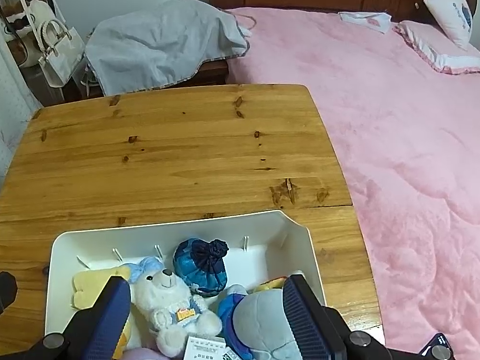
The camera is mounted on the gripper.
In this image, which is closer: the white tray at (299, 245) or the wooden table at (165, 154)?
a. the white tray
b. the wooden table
a. the white tray
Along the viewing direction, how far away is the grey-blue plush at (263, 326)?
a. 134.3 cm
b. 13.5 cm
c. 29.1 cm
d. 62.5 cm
c. 29.1 cm
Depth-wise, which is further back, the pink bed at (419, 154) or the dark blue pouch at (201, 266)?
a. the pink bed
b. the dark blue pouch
a. the pink bed
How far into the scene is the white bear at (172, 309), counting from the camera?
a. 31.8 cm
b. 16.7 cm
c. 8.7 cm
a. 31.8 cm
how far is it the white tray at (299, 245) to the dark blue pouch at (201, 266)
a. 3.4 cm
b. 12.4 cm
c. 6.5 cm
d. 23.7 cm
b. 12.4 cm
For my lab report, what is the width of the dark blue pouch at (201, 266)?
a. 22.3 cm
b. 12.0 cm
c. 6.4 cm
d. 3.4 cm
c. 6.4 cm
